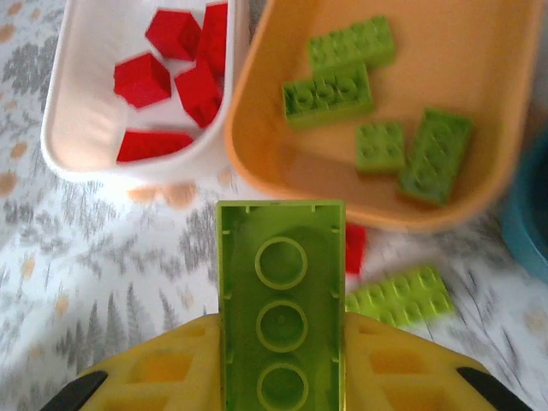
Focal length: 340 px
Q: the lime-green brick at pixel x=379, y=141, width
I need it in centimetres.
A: I'd put it at 3.1 cm.
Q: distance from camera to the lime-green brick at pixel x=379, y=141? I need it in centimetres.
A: It's roughly 22.9 cm from the lens.
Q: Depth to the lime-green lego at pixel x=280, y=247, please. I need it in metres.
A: About 0.086 m.
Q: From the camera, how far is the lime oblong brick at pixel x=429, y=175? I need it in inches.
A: 8.7 in or so.
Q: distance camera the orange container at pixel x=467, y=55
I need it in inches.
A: Close to 9.7 in.
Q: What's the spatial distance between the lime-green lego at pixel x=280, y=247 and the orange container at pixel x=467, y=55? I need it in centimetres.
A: 24.6 cm
